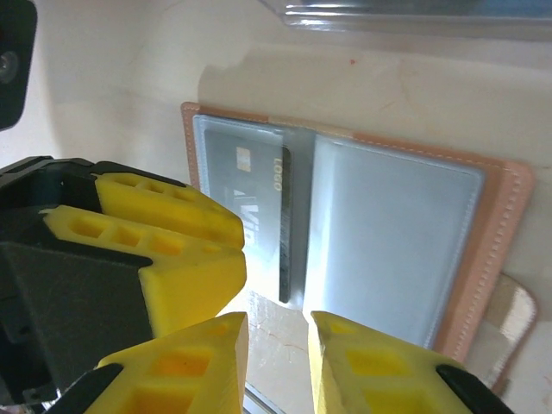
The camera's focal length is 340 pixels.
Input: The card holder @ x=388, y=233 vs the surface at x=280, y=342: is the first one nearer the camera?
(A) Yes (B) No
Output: A
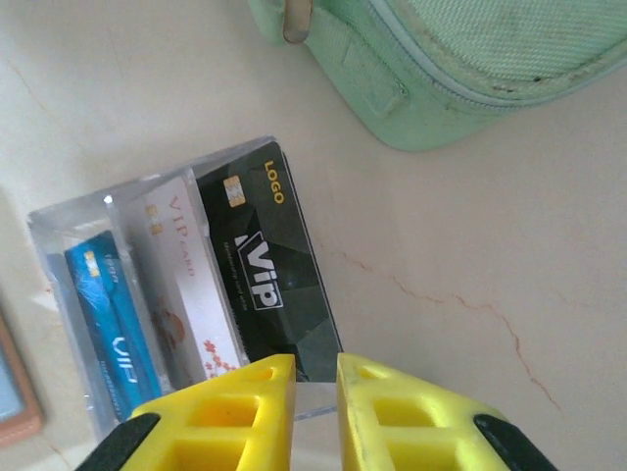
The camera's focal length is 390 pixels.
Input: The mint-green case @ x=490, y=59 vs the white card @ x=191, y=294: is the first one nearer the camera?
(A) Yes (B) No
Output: A
